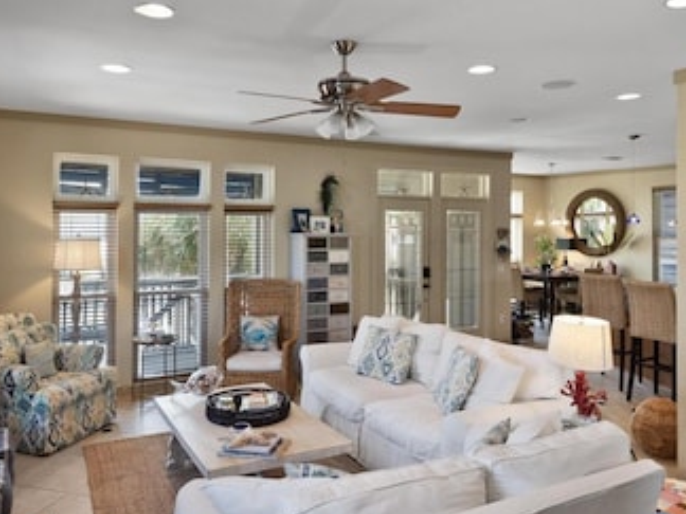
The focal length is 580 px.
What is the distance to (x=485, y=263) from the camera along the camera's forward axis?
25.3 feet

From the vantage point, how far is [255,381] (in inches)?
208

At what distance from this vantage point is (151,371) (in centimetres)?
576

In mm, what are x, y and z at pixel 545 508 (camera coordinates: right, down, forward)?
(563, 696, 1695)

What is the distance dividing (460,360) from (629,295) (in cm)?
291

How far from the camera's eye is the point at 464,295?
25.2 ft

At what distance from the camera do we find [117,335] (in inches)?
218

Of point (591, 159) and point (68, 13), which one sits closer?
point (68, 13)

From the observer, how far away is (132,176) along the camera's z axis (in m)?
5.51

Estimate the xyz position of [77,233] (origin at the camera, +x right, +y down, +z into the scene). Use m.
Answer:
(-2.50, -0.24, 5.38)

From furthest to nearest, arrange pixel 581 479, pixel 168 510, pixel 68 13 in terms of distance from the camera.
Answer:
pixel 168 510
pixel 68 13
pixel 581 479

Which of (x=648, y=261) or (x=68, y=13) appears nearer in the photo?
(x=68, y=13)

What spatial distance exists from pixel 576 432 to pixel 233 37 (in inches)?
96.7

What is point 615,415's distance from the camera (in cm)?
523

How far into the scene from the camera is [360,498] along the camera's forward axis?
67.0 inches

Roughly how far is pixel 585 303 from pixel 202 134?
4.59 metres

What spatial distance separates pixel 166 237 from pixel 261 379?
1728mm

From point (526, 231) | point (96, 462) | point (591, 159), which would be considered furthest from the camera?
point (526, 231)

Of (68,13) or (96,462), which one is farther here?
(96,462)

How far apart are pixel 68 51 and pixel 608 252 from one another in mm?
9477

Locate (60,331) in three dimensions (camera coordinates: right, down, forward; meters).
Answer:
(-2.61, 0.66, 5.35)

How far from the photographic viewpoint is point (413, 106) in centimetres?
316

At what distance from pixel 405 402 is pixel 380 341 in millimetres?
719
